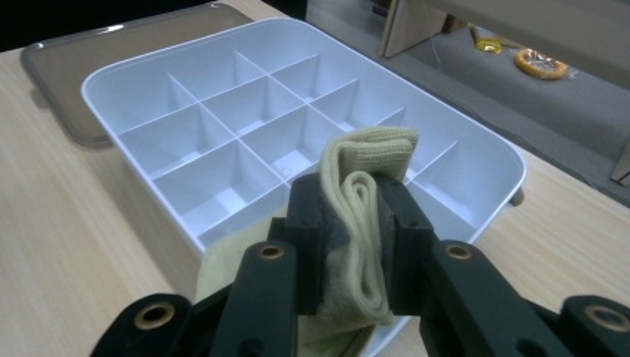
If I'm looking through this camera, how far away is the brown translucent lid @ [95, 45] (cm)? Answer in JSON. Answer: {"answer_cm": 43.5}
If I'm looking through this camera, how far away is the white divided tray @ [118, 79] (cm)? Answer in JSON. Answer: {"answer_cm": 28.9}
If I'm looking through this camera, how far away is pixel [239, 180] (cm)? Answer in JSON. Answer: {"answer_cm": 30.2}
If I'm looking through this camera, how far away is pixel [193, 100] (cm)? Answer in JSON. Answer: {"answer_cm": 29.9}
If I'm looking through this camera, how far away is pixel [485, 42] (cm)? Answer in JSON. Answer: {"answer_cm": 222.0}
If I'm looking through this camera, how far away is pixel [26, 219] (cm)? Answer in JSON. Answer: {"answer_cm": 26.5}
